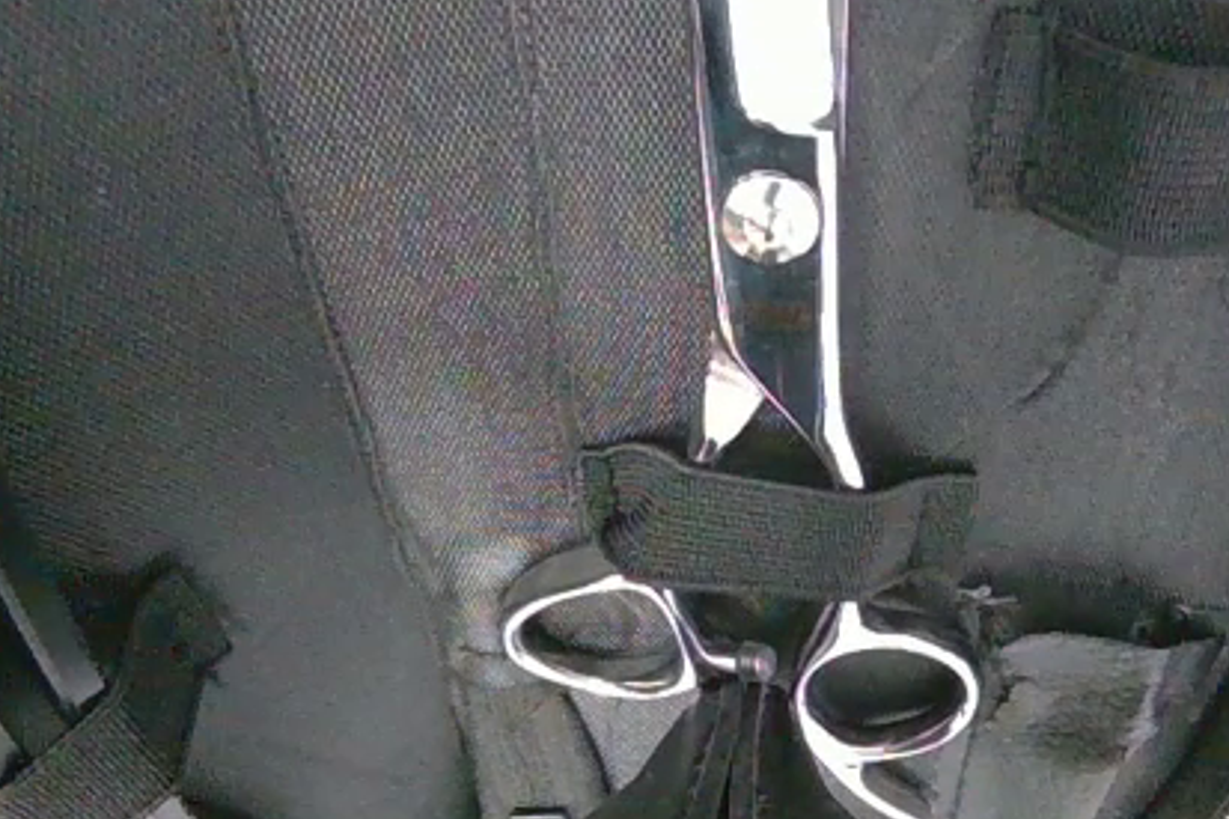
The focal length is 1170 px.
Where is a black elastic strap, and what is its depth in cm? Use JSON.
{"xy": [766, 522], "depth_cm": 11.7}
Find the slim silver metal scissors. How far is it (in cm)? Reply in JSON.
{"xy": [772, 209], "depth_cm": 9.5}
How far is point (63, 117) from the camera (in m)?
0.092
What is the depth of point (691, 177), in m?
0.096
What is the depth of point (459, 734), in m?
0.158
